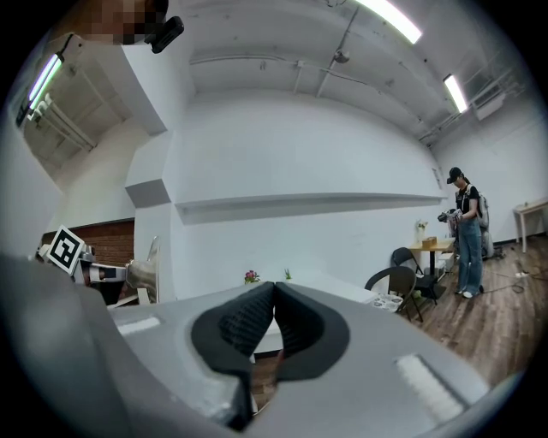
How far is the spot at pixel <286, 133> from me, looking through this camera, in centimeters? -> 119.4
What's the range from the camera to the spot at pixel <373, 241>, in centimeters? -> 127.2
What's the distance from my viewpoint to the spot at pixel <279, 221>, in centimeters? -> 115.3
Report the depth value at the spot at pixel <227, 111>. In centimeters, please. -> 116.2
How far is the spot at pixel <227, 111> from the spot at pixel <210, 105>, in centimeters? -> 28.3
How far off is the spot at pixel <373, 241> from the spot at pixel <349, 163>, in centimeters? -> 92.6
